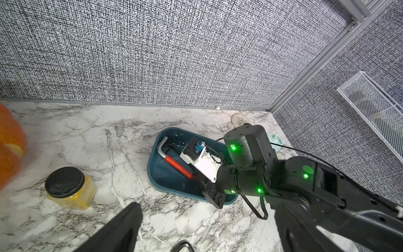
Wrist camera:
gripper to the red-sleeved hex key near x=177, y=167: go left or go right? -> left
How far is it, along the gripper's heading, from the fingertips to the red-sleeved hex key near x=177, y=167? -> 0.235 metres
